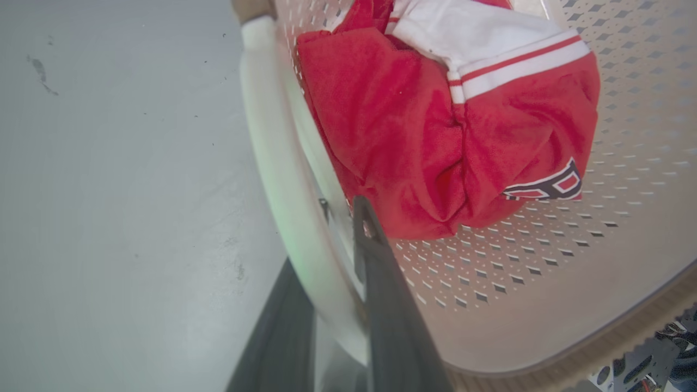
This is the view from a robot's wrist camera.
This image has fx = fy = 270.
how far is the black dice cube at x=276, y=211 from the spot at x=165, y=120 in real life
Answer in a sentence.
There isn't a black dice cube in this view.
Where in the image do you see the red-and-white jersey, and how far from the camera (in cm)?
x=413, y=125, 19.1 cm
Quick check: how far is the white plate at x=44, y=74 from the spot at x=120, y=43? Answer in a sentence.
I can't find the white plate in this picture.
